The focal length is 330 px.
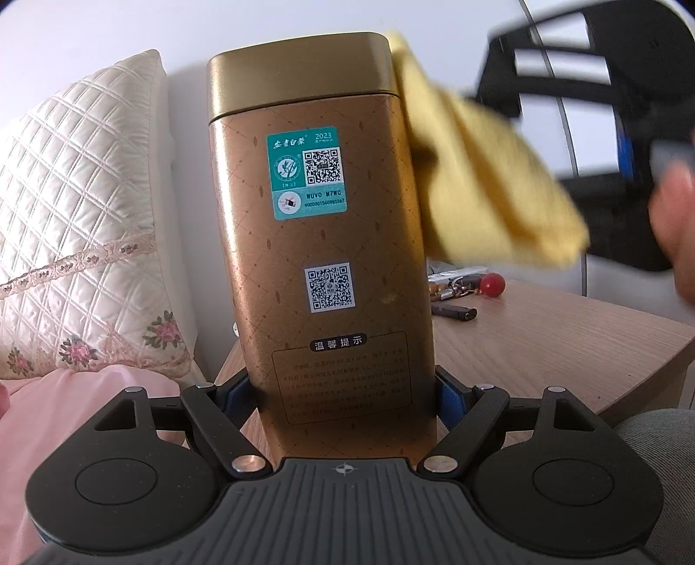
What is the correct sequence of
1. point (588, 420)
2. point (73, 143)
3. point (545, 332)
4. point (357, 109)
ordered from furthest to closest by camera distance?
point (73, 143) > point (545, 332) > point (357, 109) > point (588, 420)

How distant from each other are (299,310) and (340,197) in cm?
3.4

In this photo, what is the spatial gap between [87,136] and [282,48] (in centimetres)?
45.3

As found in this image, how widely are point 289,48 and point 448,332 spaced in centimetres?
22.9

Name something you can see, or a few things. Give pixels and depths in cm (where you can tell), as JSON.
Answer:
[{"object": "dark lighter", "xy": [455, 311], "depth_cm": 28.9}, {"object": "quilted white pillow", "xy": [74, 218], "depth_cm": 35.0}, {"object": "yellow cloth", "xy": [477, 173]}, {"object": "red ball", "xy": [491, 284], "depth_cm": 35.4}, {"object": "wooden table", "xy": [543, 340], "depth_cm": 20.4}, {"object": "tall gold tea tin", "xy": [321, 243], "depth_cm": 9.3}]

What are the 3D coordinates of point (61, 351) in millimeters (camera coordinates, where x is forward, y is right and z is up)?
(374, -427, -94)

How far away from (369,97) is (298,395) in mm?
95

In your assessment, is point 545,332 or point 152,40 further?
point 152,40

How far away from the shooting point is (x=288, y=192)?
90 mm

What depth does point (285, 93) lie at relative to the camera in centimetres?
8.5

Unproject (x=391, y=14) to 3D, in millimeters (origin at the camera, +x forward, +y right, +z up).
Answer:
(473, 106, 538)

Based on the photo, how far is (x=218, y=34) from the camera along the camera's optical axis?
1.455 feet

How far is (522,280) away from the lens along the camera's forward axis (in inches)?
23.10

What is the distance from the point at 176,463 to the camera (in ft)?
0.185

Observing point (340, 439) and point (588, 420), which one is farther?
point (340, 439)

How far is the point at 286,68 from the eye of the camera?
8.3cm

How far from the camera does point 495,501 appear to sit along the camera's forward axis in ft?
0.152

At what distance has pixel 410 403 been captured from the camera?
105 millimetres
